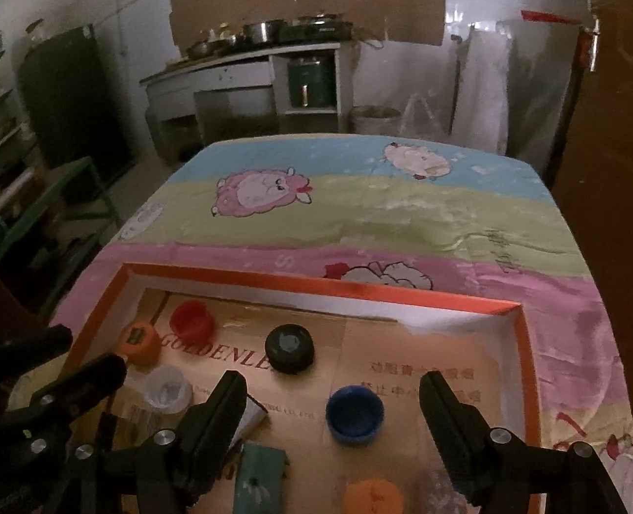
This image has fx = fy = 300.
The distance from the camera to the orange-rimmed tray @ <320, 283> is 0.183 meters.
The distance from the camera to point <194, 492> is 0.056 meters.
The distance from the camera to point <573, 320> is 0.173 meters.
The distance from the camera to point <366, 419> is 0.134 meters.
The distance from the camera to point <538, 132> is 0.941 meters.
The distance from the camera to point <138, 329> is 0.189 meters.
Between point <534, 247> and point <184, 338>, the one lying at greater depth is point <534, 247>.
